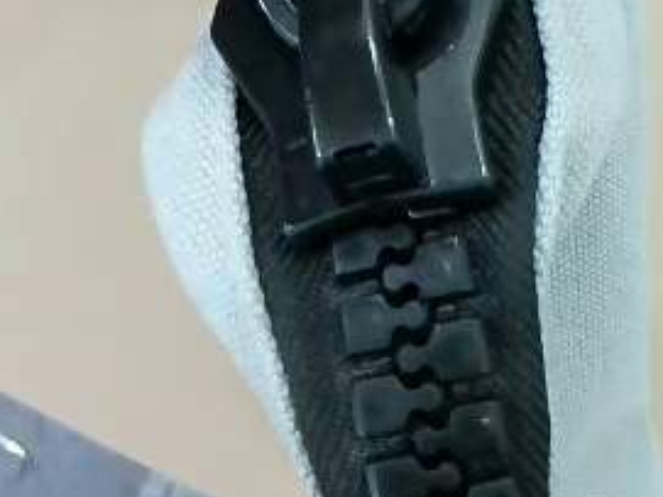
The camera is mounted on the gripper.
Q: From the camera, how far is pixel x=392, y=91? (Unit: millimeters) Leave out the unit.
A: 84
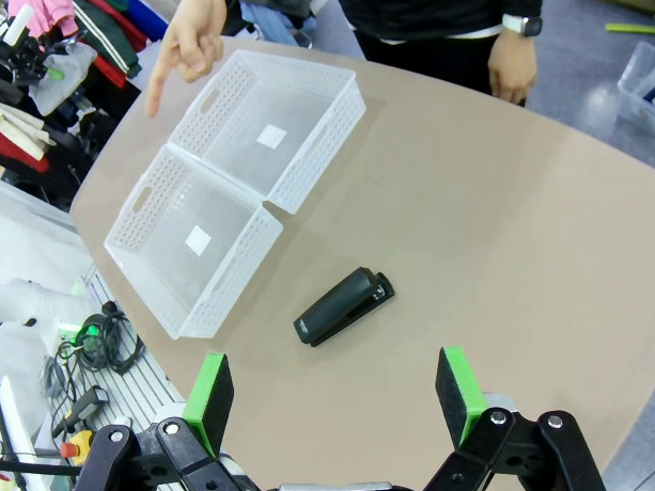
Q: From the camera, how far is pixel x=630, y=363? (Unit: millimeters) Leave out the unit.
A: 298
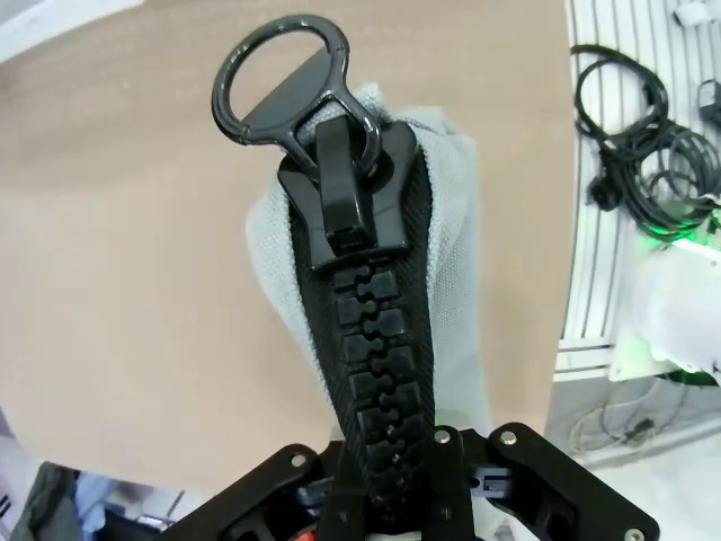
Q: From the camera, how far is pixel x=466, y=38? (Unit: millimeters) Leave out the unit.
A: 241
